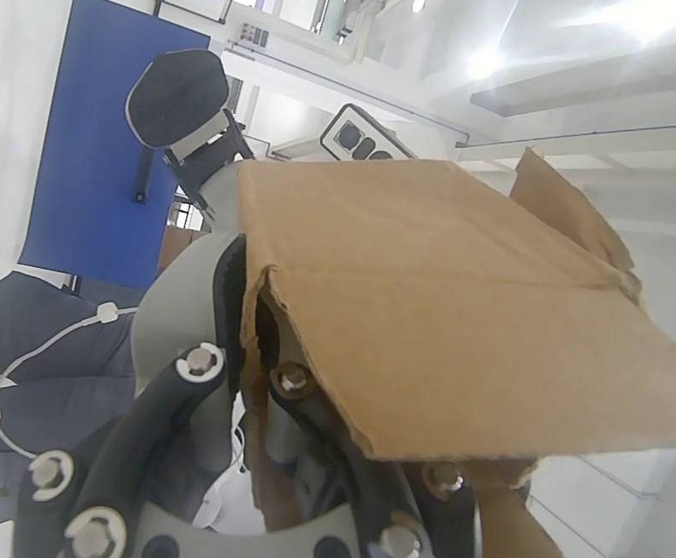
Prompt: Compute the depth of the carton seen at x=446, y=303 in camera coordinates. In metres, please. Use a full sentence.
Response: The range from the camera to the carton seen at x=446, y=303 is 0.110 m.

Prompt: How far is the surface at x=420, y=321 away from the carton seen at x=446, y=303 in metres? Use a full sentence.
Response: A straight line from the surface at x=420, y=321 to the carton seen at x=446, y=303 would be 0.011 m long.

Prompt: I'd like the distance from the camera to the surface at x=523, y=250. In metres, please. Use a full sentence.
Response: The camera is separated from the surface at x=523, y=250 by 0.138 m.

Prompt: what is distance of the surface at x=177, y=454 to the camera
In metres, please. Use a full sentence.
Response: The range from the camera to the surface at x=177, y=454 is 0.077 m.

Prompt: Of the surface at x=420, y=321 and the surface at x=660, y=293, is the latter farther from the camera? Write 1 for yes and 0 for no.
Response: 1

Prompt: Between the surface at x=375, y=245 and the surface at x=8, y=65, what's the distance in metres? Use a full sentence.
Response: In the real scene, the surface at x=375, y=245 and the surface at x=8, y=65 are separated by 0.392 m, point to point.

